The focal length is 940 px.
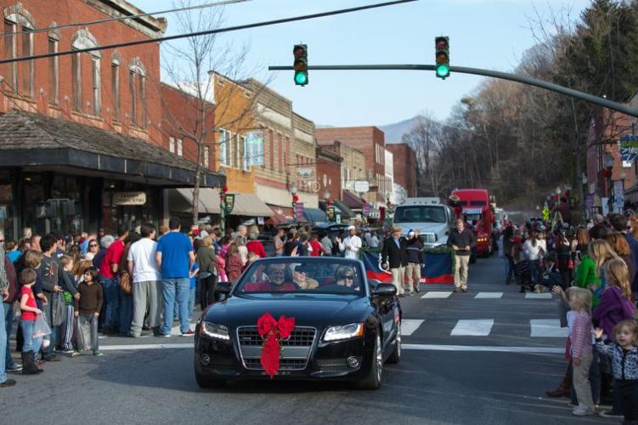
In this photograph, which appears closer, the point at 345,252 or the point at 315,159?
the point at 345,252

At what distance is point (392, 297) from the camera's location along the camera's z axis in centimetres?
1162

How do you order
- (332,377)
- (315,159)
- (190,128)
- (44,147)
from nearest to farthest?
1. (332,377)
2. (44,147)
3. (190,128)
4. (315,159)

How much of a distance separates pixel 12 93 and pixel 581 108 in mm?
29419

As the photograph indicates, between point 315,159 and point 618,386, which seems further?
point 315,159

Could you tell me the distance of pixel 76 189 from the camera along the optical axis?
27.6 m

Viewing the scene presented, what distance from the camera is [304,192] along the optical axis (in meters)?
61.0

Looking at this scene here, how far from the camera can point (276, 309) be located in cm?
967

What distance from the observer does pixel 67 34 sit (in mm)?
27188

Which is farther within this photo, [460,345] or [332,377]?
[460,345]

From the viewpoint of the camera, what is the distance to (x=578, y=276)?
10.4 meters

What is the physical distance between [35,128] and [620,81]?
27.4m

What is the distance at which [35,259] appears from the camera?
475 inches

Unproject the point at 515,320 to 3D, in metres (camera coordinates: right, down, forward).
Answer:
(3.75, 2.06, 17.98)

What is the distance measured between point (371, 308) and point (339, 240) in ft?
76.9

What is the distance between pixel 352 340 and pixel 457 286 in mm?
16559

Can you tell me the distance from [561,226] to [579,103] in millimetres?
14651

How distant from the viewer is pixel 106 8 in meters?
29.8

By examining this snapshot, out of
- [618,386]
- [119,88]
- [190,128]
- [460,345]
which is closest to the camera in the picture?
[618,386]

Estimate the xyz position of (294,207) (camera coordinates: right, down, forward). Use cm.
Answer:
(-136, -26, 5175)

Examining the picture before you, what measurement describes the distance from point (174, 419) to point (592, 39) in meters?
32.1

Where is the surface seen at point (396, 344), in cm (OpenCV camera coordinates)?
(97, 166, 1183)

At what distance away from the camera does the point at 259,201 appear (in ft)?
158
